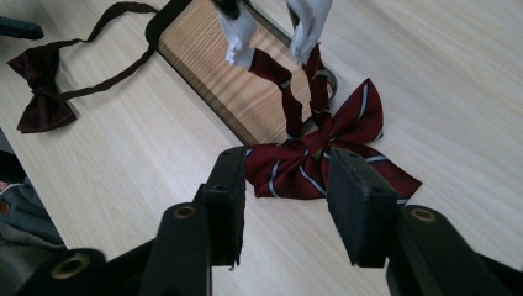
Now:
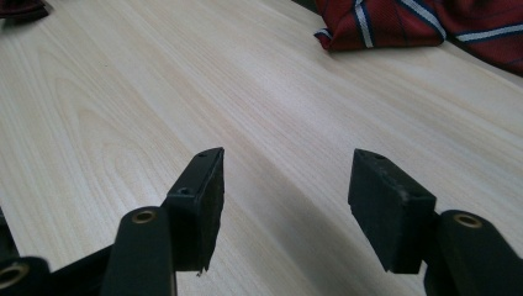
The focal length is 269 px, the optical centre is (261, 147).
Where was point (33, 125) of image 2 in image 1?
[83, 212]
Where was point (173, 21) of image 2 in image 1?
[163, 142]
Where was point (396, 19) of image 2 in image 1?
[295, 186]
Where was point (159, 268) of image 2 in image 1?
on the gripper
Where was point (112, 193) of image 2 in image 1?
hidden
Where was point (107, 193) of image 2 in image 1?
hidden
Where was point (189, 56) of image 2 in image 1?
[174, 175]
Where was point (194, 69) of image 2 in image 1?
[177, 187]
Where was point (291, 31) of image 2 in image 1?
hidden
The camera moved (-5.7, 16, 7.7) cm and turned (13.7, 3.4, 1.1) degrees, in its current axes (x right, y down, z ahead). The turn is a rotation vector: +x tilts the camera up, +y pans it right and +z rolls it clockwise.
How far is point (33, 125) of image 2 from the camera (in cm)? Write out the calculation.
In image 1: (83, 212)
Lens distortion: small
With the camera's turn undone = (83, 212) rotated by (-13.7, -3.4, -1.1) degrees = (42, 295)
Parallax in y = 295 − 125 = 170 px
Pixels from centre = 295 − 147 = 148 px
Depth = (focal length × move down − pixels from centre × move ahead) ÷ parallax = (269 × 16 − 148 × 7.7) ÷ 170 = (4304 − 1139.6) ÷ 170 = 3164.4 ÷ 170 = 18.6 cm
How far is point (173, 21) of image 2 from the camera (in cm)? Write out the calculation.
In image 1: (163, 142)
Lens distortion: small
With the camera's turn undone = (163, 142) rotated by (-13.7, -3.4, -1.1) degrees = (142, 210)
Parallax in y = 210 − 21 = 189 px
Pixels from centre = 210 − 147 = 63 px
Depth = (focal length × move down − pixels from centre × move ahead) ÷ parallax = (269 × 16 − 63 × 7.7) ÷ 189 = (4304 − 485.1) ÷ 189 = 3818.9 ÷ 189 = 20.2 cm
